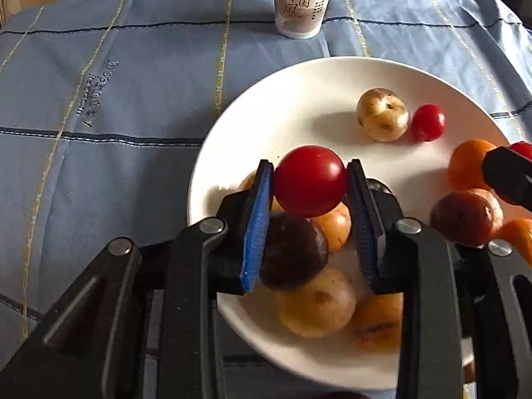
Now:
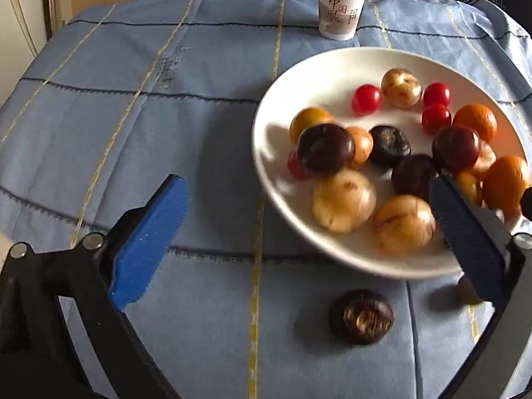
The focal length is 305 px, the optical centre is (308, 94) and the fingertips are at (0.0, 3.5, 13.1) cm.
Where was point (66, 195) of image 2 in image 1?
[5, 274]
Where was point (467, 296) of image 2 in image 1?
[467, 376]
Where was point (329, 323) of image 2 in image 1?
out of view
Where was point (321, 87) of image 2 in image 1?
[281, 116]
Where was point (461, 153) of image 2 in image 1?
[469, 227]
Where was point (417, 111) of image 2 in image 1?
[403, 144]
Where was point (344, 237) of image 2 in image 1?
[318, 343]
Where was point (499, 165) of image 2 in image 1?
[510, 232]
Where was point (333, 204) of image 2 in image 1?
[302, 319]
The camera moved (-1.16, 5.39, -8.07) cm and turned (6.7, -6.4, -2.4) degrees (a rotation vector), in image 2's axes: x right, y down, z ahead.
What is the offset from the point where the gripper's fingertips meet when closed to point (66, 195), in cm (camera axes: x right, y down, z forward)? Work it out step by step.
Match in image 1: (5, 274)
Lens distortion: too large to triangulate
Depth by eye ≈ 20.0 cm
Right of the camera ≈ -22.0 cm
Down from the camera ≈ 9.2 cm
Offset = (right, down, depth) - fingertips = (-22.0, 9.2, 20.0) - (0.0, 3.5, 13.1) = (-22.0, 5.7, 6.9) cm
Between the fingers? no
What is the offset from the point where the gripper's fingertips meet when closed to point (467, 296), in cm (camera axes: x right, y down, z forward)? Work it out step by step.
Match in image 1: (467, 376)
Lens distortion: too large to triangulate
Depth by eye ≈ 15.8 cm
Right of the camera ≈ 11.2 cm
Down from the camera ≈ 14.2 cm
Offset = (right, down, depth) - fingertips = (11.2, 14.2, 15.8) - (0.0, 3.5, 13.1) = (11.2, 10.7, 2.7) cm
Between the fingers? no
